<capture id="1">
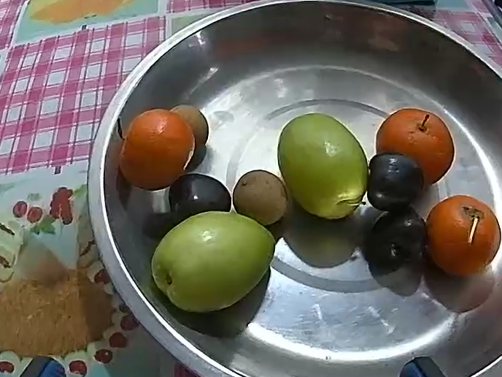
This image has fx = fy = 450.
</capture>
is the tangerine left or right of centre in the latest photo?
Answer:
left
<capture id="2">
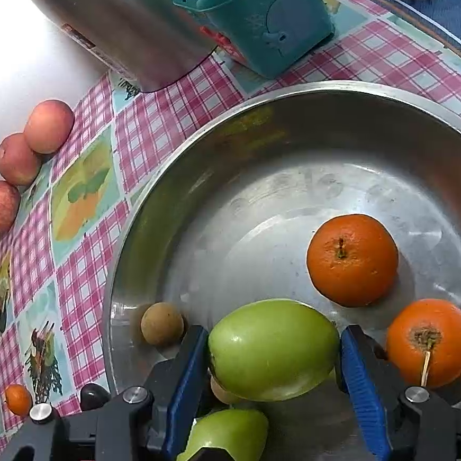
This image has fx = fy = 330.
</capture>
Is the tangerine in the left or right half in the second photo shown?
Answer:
right
